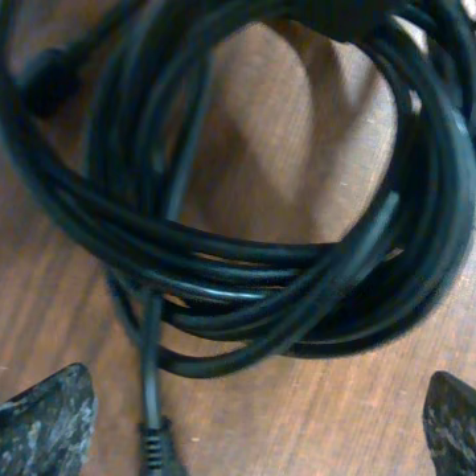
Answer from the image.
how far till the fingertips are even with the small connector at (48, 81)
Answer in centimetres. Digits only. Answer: 8.1
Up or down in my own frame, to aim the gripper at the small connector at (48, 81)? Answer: up
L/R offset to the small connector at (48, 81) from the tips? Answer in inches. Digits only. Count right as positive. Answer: -2.9
